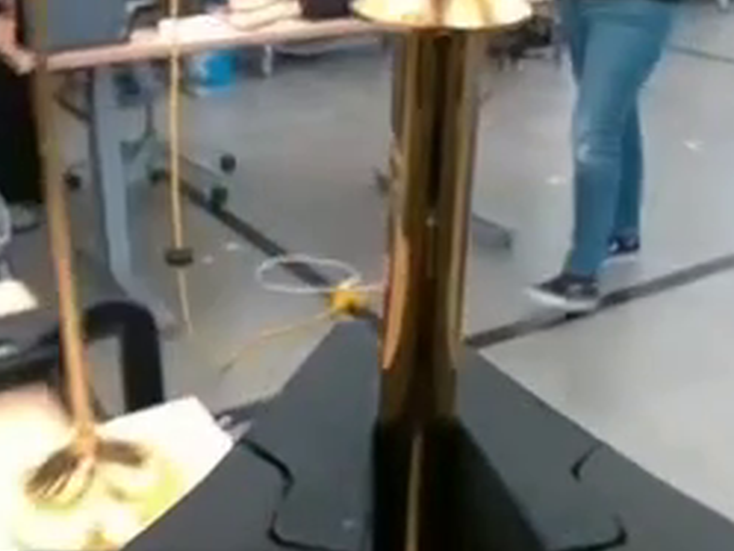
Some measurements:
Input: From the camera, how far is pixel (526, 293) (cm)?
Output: 277 cm
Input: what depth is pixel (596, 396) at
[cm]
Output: 230 cm
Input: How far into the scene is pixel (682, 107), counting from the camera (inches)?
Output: 176 in
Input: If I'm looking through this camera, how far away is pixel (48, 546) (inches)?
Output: 13 in
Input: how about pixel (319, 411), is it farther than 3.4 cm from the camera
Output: yes
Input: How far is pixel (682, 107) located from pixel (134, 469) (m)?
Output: 4.48 m
